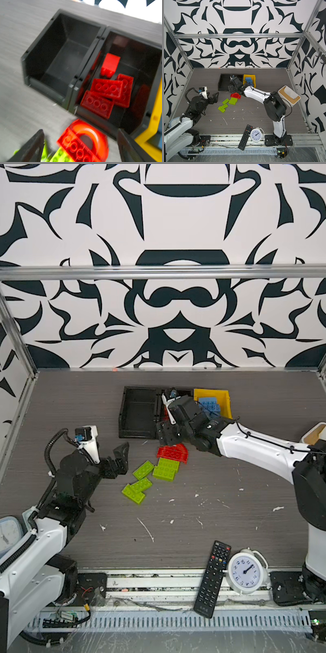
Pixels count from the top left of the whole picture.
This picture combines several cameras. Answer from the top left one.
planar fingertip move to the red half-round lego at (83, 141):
0.7 centimetres to the right, 11.2 centimetres down
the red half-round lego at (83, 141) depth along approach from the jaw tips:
6.1 centimetres
